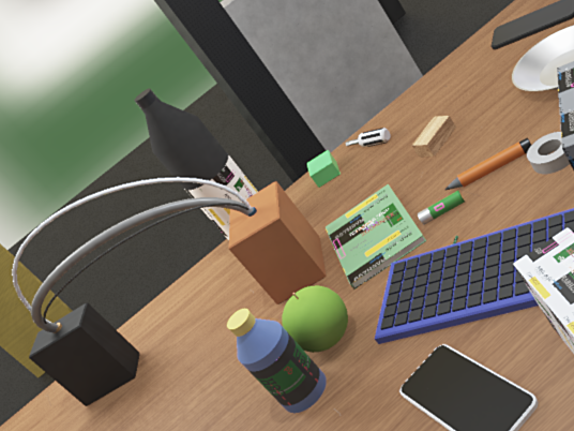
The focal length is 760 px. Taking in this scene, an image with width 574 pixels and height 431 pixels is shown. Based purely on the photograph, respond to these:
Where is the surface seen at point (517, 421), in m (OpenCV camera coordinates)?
(0.215, 0.192, 0.692)

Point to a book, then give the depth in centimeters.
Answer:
[373,236], 106.4 centimeters

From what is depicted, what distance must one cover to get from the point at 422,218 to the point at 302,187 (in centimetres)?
36.0

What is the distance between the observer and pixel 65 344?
3.758ft

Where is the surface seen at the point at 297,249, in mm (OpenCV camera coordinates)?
(14, 47, 1052)

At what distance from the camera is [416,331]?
86.9 cm

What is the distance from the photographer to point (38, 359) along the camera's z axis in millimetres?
1157

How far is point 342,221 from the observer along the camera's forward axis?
3.759 feet

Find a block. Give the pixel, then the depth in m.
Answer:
(434, 136), 1.146 m

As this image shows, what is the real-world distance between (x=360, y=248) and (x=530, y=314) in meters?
0.32

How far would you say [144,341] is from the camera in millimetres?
1259

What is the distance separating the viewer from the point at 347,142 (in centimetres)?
132.7

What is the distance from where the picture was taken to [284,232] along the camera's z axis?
103.7 cm

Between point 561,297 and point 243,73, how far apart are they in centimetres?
180.4

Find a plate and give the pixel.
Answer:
[560,53]

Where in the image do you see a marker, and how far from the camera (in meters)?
[491,164], 1.016 meters

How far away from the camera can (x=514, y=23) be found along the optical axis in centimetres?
131.0
